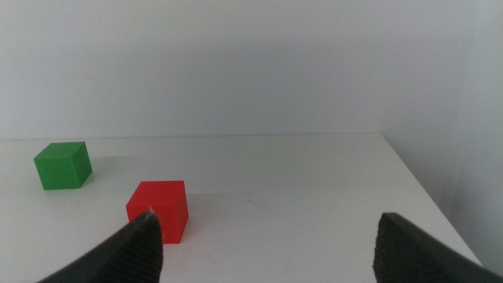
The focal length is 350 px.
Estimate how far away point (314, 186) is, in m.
0.497
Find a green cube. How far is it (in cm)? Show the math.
Position in the image: (64, 166)
Edges: (62, 142), (64, 188)
Size in the image = sqrt((64 - 62)^2 + (188 - 142)^2) = 46 px
Real size: about 7.0 cm
Distance from the camera = focal length * real size / size in the image = 350 * 7.0 / 46 = 53.3 cm
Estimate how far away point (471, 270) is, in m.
0.081
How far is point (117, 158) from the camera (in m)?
0.567
